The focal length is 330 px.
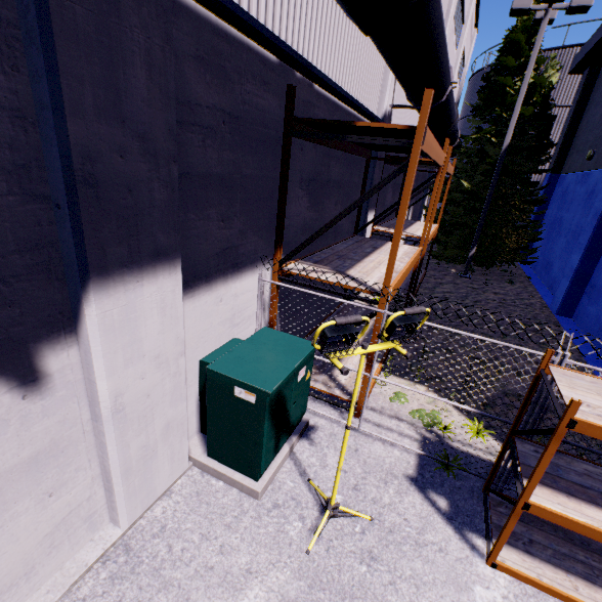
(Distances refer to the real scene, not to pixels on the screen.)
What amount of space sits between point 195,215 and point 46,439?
241cm

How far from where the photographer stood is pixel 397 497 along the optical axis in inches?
166

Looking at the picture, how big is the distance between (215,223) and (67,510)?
318 centimetres

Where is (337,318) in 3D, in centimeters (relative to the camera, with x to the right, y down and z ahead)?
(29, 14, 255)

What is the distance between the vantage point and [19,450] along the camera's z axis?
2532 millimetres

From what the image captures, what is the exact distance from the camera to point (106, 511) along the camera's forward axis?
3.49 m

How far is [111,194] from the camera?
8.07ft

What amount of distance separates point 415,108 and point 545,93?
10275 mm

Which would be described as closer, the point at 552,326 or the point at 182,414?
the point at 182,414

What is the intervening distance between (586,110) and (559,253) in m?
8.51

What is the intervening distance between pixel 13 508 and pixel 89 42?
11.2 feet

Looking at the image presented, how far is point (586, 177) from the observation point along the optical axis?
13794 mm

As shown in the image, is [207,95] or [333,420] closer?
[207,95]

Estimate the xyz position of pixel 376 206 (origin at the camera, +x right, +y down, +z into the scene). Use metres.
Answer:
(2.41, -3.01, 10.46)

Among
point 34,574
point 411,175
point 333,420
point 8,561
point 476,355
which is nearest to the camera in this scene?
point 8,561

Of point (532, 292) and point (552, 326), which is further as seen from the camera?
point (532, 292)

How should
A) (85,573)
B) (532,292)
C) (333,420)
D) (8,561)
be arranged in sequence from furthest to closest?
(532,292), (333,420), (85,573), (8,561)

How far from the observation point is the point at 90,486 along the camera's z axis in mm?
3214

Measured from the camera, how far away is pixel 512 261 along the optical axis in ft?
53.6

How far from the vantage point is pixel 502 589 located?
11.0 feet

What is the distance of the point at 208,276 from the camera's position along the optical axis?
159 inches

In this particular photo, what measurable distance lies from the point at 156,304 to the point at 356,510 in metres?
3.41

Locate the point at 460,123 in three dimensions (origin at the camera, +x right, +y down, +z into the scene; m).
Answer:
(13.34, -14.83, 27.37)
